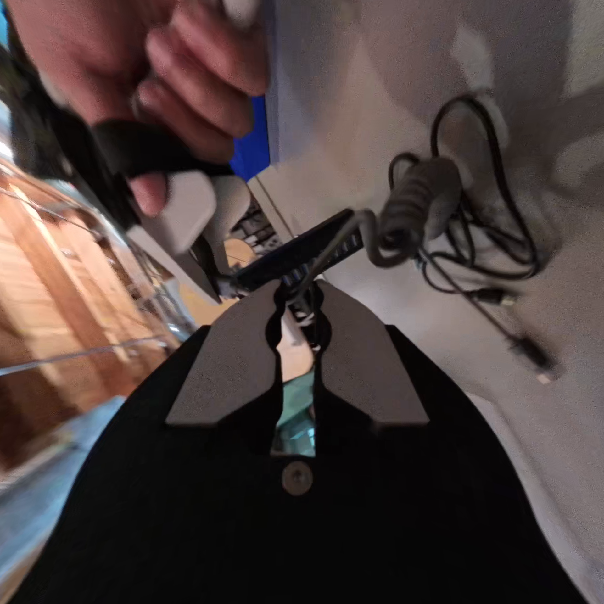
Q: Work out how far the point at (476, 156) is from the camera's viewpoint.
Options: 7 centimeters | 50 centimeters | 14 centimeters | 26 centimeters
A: 14 centimeters
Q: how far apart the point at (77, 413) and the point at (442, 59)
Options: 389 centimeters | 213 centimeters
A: 389 centimeters
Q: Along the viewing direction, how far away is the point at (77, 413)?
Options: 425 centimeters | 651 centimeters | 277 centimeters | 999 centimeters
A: 277 centimeters
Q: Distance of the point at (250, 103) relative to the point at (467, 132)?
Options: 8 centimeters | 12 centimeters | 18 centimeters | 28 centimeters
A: 12 centimeters
